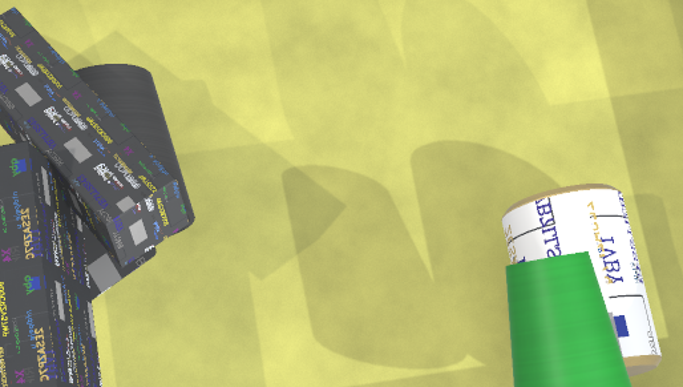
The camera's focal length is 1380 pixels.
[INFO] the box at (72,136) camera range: 73.0 cm
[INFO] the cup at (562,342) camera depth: 74.0 cm
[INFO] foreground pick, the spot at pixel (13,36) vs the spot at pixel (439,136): the spot at pixel (13,36)
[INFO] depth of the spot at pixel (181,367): 83.4 cm
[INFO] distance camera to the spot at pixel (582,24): 93.3 cm
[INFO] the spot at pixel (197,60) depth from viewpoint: 89.3 cm
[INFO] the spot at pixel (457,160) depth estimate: 89.4 cm
